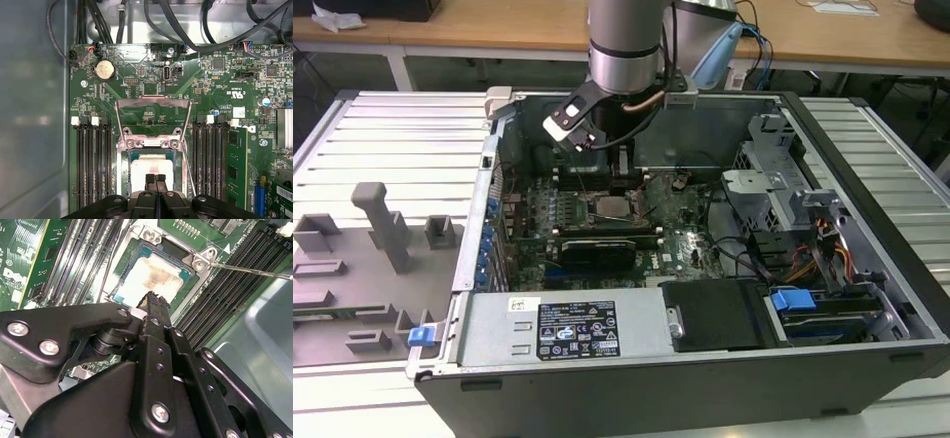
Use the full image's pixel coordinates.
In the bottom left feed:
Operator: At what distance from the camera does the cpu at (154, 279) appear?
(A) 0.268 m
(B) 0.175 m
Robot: B
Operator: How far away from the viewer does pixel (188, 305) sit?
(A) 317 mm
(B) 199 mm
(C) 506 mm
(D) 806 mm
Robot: B
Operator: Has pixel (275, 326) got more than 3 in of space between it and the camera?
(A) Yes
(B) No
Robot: A
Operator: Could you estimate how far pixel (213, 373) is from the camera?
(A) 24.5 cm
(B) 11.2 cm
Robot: B
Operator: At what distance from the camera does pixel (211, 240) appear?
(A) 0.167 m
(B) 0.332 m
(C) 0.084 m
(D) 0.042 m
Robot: A
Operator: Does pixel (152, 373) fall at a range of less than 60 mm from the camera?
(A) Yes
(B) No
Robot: B
